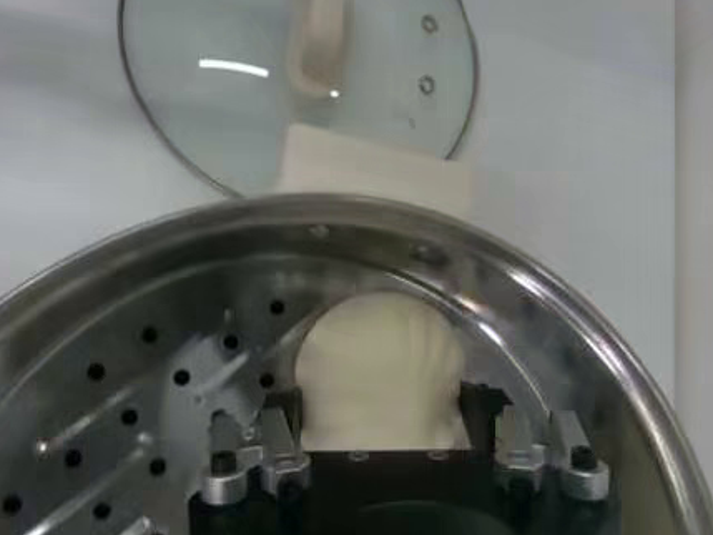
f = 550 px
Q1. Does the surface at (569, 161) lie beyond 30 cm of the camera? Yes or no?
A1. Yes.

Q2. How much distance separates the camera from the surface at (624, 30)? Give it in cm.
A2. 52.7

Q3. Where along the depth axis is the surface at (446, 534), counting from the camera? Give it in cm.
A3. 12.8

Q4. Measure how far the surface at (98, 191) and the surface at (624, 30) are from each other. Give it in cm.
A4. 49.4

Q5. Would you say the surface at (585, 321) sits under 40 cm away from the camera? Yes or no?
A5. Yes.

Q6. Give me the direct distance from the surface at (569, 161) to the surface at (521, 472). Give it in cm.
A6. 39.0

